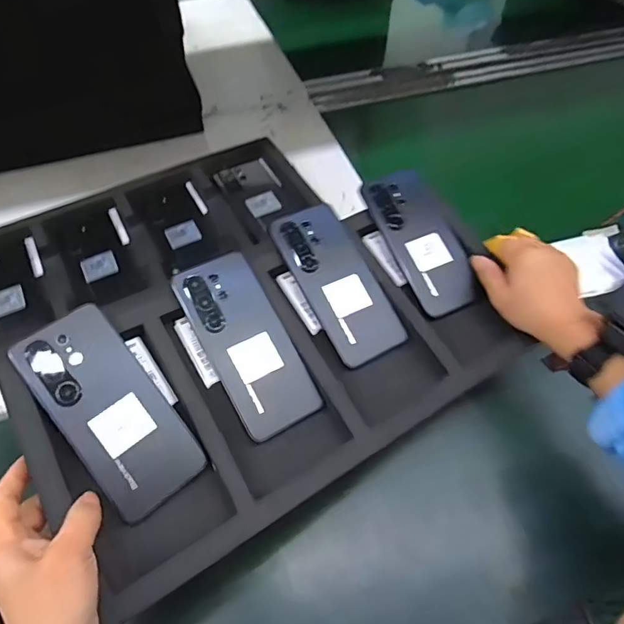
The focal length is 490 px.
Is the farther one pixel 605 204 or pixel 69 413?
pixel 605 204

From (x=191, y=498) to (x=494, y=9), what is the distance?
2.04 meters

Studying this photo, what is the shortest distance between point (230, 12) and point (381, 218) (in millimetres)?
826

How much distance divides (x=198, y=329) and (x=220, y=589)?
249 millimetres

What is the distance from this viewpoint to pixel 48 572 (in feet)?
1.00

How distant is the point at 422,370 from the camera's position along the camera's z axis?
0.48 meters

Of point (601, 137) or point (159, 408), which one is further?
point (601, 137)

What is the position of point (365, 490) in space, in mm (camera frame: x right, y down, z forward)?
(52, 176, 483)

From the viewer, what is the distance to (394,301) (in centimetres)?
50.6

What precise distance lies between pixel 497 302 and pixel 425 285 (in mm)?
73

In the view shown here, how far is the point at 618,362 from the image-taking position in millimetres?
430

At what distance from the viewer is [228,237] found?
1.987 feet

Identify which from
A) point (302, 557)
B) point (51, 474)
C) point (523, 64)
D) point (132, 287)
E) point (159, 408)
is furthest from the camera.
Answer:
point (523, 64)

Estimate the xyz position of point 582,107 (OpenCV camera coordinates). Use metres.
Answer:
(0.598, -0.453, 1.103)

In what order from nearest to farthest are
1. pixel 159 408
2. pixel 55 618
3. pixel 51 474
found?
pixel 55 618, pixel 51 474, pixel 159 408

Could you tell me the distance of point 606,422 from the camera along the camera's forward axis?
1.390ft

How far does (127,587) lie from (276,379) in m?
0.20

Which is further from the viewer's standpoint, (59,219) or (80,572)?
(59,219)

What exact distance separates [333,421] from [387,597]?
0.17 metres

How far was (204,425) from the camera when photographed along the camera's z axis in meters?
0.41

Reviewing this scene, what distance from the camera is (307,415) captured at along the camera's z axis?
0.44 metres

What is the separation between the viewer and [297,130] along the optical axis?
0.81m

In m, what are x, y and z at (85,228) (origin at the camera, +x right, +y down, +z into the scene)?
(-0.306, -0.113, 0.641)
